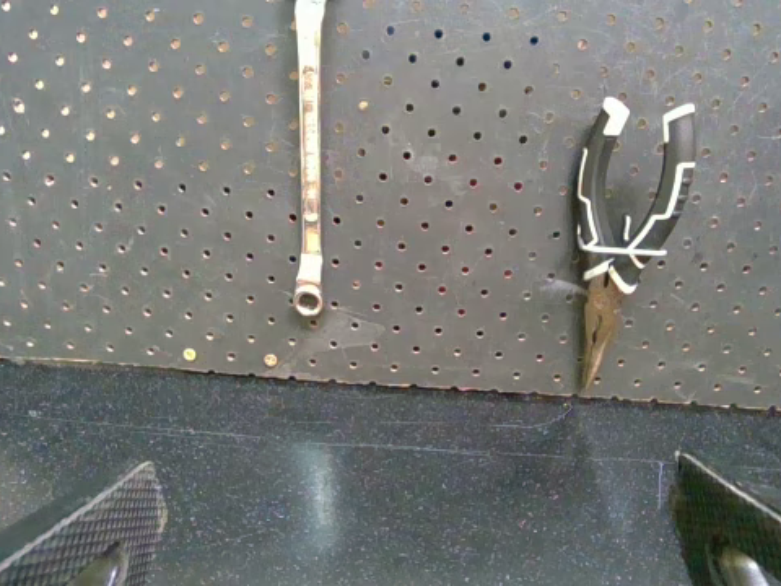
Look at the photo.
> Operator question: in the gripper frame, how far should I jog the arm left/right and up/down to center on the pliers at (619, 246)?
right by 0.102 m / down by 0.028 m
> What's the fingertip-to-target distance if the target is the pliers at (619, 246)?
0.225 m
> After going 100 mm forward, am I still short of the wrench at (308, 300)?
yes
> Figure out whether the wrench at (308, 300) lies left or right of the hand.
left
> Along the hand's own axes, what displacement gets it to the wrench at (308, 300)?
left by 0.073 m / down by 0.074 m / forward by 0.214 m
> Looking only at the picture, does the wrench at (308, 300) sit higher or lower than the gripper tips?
higher
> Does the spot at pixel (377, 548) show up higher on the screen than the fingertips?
no
